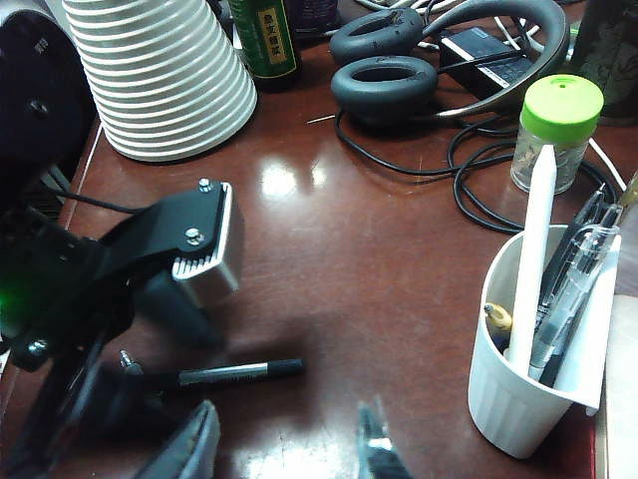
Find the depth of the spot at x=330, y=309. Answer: Roughly 33.0 cm.
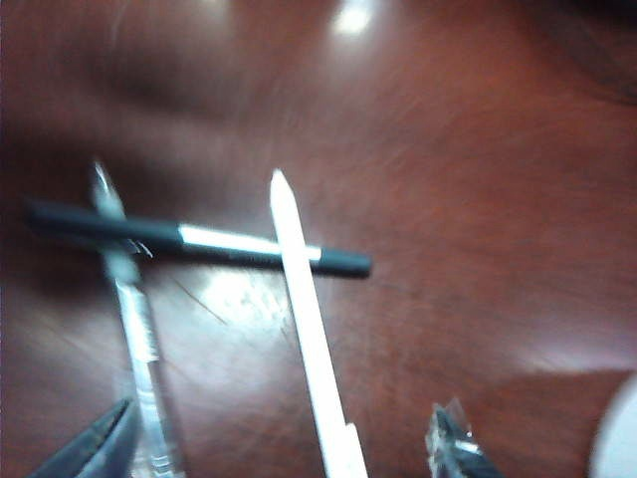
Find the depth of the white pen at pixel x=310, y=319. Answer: Roughly 18.5 cm.
